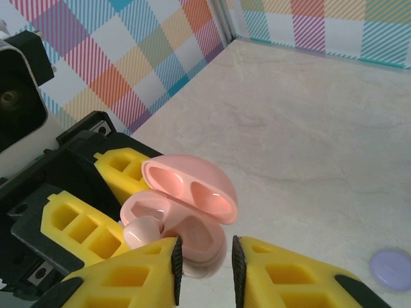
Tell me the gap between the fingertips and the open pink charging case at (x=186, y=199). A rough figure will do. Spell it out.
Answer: Twenty-five millimetres
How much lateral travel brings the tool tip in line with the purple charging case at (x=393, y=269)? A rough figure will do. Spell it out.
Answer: Right two hundred thirty-nine millimetres
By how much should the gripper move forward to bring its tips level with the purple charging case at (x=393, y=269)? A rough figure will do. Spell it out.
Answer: One hundred fifty-three millimetres
